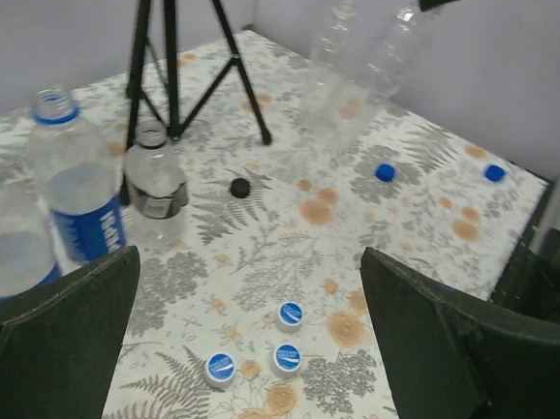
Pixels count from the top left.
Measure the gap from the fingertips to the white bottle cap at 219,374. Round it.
Approx. 10 inches
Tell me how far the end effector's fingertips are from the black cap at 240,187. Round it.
Approx. 15 inches
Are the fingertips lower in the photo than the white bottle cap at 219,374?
No
